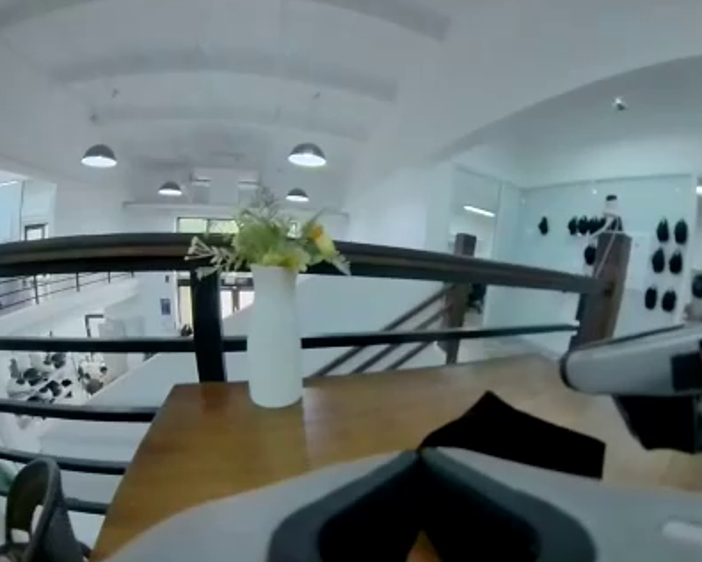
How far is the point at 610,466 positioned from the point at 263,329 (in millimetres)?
622

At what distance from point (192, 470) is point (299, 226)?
0.40 meters

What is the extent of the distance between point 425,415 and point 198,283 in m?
0.54

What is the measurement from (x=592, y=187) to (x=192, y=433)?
4444mm

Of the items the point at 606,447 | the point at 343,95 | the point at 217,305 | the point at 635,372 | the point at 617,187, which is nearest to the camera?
the point at 635,372

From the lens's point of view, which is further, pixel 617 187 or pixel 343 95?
pixel 343 95

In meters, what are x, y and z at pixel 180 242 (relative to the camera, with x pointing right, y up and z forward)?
(-0.360, 0.086, 0.546)

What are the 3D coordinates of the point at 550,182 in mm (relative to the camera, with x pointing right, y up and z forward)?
(2939, 1630, 3342)

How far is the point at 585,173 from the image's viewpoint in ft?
8.97

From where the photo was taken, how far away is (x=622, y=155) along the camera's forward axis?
7.072 feet

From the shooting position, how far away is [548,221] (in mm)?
3421

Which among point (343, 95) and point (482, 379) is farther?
point (343, 95)

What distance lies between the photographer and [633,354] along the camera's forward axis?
86 mm

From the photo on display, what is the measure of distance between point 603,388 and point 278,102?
502.5 centimetres

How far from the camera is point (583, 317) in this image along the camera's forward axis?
982mm

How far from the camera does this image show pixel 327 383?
0.56m

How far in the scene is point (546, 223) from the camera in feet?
11.32

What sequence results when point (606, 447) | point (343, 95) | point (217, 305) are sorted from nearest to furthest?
point (606, 447) → point (217, 305) → point (343, 95)

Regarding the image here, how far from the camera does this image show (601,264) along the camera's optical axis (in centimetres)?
103.1

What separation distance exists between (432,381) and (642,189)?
147.08 inches

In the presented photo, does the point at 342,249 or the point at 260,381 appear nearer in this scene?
the point at 260,381

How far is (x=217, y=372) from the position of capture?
59.2cm

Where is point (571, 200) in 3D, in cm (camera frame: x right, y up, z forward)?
(307.0, 128.9, 302.8)
